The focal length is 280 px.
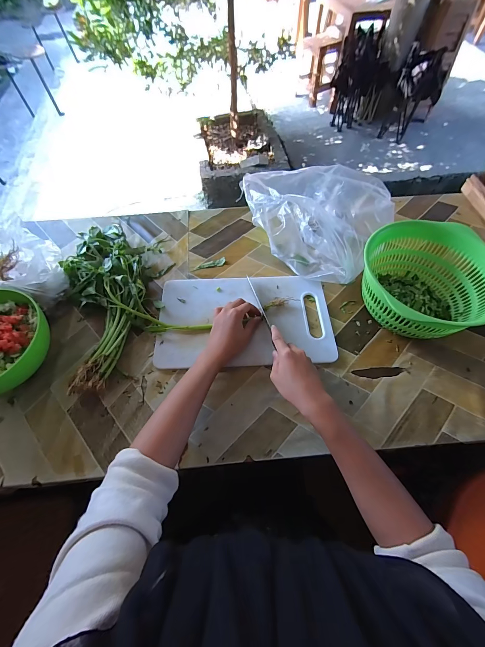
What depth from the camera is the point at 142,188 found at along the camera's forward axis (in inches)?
92.41

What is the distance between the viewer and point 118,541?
0.247 m

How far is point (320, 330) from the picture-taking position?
0.523 meters

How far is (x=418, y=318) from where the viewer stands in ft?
1.351

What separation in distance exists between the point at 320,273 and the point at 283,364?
0.234 meters

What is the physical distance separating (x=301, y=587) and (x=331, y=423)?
18.3 cm

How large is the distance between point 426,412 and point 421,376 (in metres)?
0.063

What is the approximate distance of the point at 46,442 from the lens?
427 millimetres

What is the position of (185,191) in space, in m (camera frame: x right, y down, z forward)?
(-0.478, -1.107, 2.307)

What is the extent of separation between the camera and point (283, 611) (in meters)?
0.187

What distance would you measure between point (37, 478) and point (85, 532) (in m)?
0.220

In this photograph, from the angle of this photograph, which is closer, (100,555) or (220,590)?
(220,590)

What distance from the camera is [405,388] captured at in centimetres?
46.5

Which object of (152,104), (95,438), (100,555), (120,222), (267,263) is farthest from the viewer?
(152,104)

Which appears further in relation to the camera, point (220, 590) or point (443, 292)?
point (443, 292)

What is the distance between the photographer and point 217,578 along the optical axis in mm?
203

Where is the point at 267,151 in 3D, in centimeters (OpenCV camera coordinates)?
(19.5, -135.2, 216.7)

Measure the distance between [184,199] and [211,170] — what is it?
0.362 m

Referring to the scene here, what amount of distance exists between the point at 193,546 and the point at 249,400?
0.750 feet

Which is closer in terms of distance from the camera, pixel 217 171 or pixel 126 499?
pixel 126 499

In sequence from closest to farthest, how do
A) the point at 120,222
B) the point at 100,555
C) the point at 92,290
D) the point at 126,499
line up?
1. the point at 100,555
2. the point at 126,499
3. the point at 92,290
4. the point at 120,222

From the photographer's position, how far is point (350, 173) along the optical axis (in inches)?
21.74

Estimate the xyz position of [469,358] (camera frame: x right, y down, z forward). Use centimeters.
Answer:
(41.0, 6.3, 49.6)
